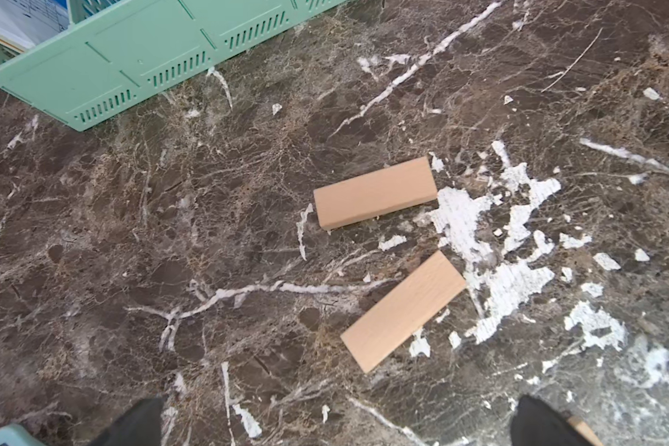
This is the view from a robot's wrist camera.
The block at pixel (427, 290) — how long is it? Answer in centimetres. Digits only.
8.9

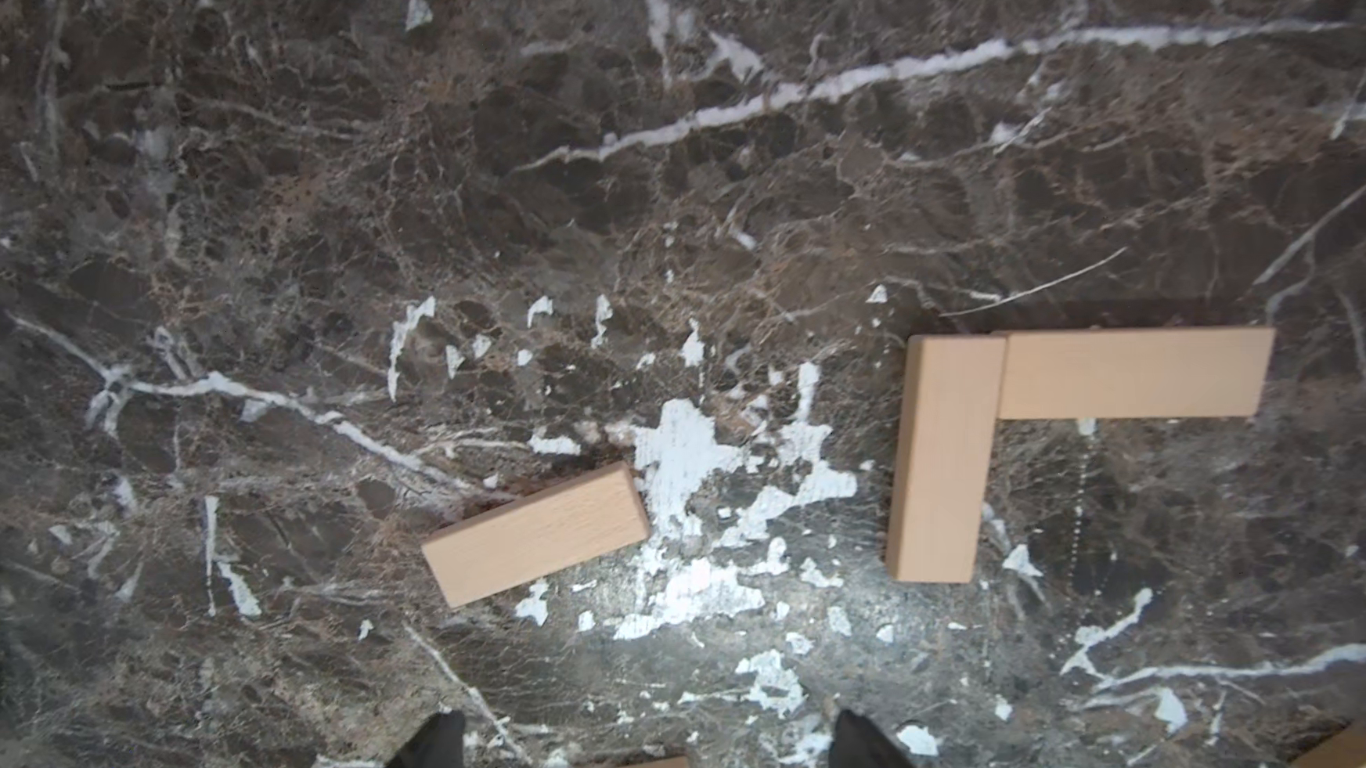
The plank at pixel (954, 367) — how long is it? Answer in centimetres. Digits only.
8.8

